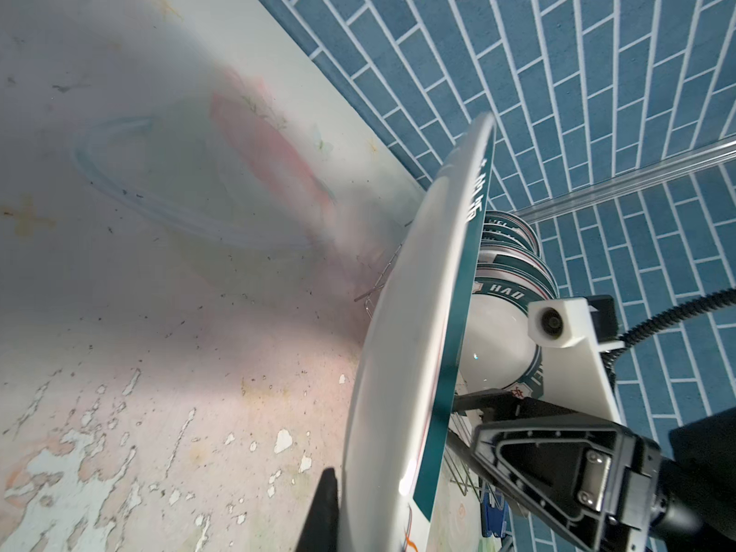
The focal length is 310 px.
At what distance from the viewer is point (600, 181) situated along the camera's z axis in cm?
78.3

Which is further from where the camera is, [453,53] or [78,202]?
[453,53]

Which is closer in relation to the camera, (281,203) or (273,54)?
(281,203)

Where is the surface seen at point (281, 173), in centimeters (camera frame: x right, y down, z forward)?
(-9.8, -10.4, 34.3)

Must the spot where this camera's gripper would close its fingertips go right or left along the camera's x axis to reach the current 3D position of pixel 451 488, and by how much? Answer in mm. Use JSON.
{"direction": "right", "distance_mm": 148}

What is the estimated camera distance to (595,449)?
164 millimetres

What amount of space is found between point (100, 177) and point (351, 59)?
39.9 cm

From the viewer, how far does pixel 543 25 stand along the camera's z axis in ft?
1.528

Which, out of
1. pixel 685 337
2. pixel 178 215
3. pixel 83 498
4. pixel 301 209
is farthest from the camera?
pixel 685 337

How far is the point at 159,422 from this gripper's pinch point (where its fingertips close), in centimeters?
17.1

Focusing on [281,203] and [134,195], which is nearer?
[134,195]

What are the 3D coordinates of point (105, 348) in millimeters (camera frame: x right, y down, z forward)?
(-164, 42, 178)

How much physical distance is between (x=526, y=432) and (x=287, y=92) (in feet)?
1.320

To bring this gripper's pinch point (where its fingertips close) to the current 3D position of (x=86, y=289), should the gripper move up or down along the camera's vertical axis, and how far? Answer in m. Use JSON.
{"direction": "up", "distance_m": 0.051}

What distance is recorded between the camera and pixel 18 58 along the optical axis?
0.592 feet

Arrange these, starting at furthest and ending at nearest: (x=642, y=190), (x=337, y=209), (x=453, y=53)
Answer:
(x=642, y=190) > (x=453, y=53) > (x=337, y=209)

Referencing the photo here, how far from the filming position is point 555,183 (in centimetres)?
78.4

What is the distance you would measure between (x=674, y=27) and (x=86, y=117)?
27.35 inches

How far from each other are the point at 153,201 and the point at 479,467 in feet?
0.906

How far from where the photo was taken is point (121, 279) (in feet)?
0.638

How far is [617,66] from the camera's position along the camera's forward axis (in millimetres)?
526

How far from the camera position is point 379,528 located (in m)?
0.061

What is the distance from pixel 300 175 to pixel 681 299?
0.791 m

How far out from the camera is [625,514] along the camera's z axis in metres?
0.151

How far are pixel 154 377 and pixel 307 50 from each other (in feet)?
1.497

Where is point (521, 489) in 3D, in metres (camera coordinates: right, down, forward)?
(0.086, 0.112, 0.172)

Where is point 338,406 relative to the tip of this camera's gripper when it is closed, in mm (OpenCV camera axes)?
(-26, 79, 246)
